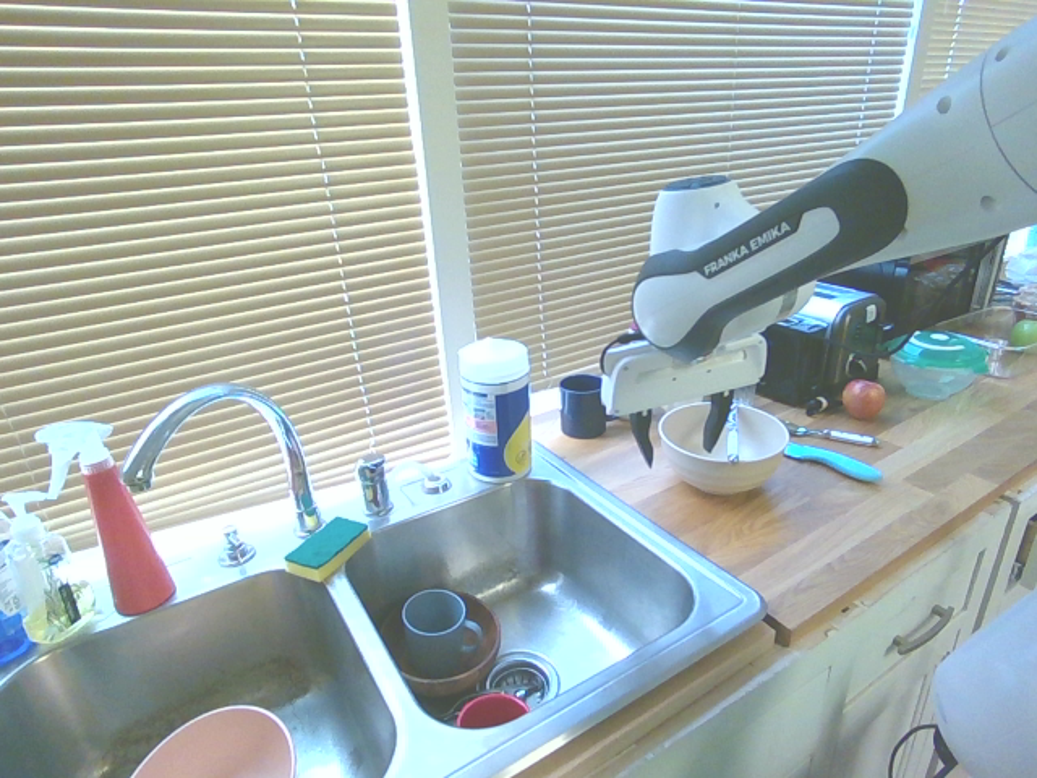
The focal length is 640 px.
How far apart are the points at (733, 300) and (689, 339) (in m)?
0.06
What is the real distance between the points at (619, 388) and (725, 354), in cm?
13.3
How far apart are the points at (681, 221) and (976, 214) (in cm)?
27.7
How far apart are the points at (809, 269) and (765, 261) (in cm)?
3.4
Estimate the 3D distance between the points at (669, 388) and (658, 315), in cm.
20.7
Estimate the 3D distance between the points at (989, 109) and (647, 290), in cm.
26.6
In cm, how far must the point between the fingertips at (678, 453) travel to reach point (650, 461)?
4.5
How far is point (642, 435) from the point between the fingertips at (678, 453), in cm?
7.5
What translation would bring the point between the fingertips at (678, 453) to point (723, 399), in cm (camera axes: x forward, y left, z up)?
-4.3, -4.5, 7.0
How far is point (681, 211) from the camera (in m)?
0.63
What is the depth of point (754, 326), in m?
0.59
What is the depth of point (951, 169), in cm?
38.6
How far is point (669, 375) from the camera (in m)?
0.75
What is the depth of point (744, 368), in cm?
76.7
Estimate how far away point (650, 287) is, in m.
0.57
